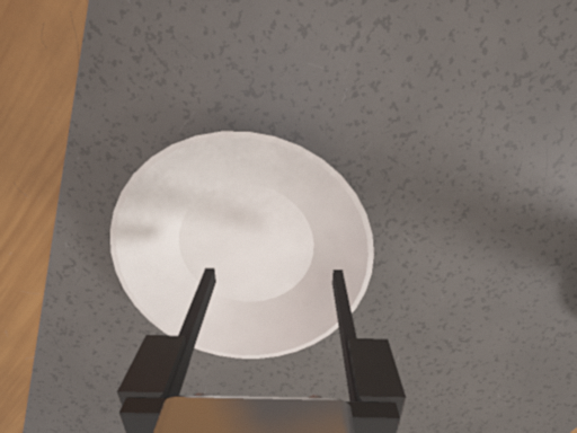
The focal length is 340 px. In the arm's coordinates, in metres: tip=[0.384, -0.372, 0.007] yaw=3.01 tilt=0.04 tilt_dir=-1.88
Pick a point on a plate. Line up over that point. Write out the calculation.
Plate: pixel (249, 237)
Spot straight below the gripper: (276, 245)
Gap right in the image ≈ -0.016 m
Gap up in the image ≈ 0.005 m
Image right, in the arm's axes = (cos(yaw), sin(yaw)) = (cos(3.01), sin(3.01)) = (-0.991, 0.131)
Image up, in the arm's axes = (-sin(yaw), cos(yaw)) = (-0.131, -0.991)
Move = gap right × image right + gap up × image up = -0.016 × (-0.991, 0.131) + 0.005 × (-0.131, -0.991) = (0.015, -0.007) m
New position = tip + move = (0.384, -0.372) + (0.015, -0.007) = (0.399, -0.379) m
Distance to move = √(0.015² + (-0.007)²) = 0.017 m
Lined up to begin with (within 0.02 m)? 0.017 < 0.02, so yes
